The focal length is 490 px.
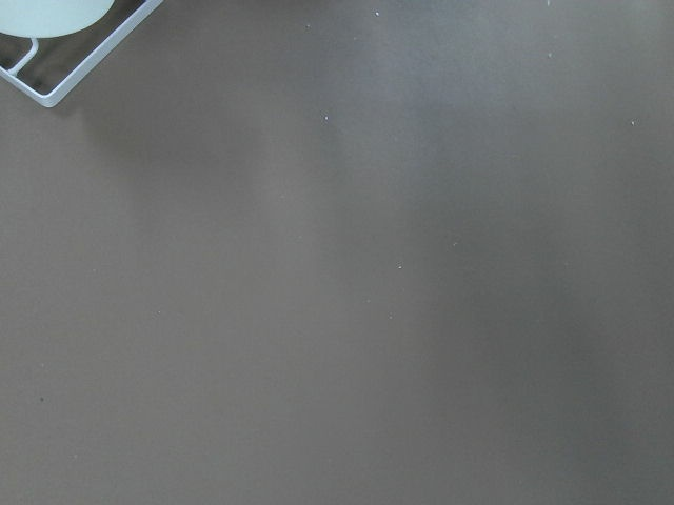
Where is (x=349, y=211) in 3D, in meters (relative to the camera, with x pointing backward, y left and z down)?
(-0.372, -0.009, -0.033)

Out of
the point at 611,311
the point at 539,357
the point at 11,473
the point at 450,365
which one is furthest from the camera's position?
the point at 611,311

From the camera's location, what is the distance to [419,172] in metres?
0.400

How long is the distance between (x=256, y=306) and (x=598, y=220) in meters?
0.332

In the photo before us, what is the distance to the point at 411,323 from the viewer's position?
1.225ft

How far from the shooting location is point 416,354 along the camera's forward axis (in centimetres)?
37.1

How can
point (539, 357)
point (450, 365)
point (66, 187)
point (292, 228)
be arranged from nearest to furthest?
point (66, 187) < point (292, 228) < point (450, 365) < point (539, 357)

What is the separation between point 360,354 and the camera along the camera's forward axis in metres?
0.356

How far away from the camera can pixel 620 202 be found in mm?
472

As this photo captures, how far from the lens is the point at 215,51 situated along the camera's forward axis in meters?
0.358

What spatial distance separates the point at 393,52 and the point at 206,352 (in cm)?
28.5

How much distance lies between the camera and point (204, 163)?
1.118 ft

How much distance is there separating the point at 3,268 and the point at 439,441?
1.026 ft

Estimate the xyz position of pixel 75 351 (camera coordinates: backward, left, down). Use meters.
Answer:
(-0.294, 0.158, 0.058)

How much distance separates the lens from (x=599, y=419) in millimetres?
420

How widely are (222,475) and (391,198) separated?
0.230 meters

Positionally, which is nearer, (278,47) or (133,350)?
(133,350)

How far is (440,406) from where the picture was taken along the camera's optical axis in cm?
37.0

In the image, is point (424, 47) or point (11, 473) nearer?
point (11, 473)

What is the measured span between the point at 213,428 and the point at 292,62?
271 mm

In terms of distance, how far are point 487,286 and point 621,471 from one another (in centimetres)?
20.2

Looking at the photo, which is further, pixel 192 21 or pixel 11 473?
pixel 192 21

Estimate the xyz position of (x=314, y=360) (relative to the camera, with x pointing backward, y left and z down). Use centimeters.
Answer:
(-34.3, 1.6, 7.4)
